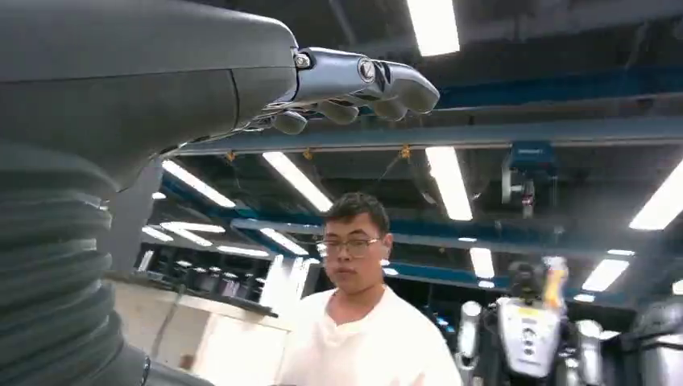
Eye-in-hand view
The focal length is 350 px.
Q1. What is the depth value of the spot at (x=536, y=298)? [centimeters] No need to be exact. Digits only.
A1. 182

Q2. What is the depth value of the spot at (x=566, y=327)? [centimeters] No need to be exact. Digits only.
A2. 173

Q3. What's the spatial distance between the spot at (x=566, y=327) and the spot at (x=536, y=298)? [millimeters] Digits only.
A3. 179

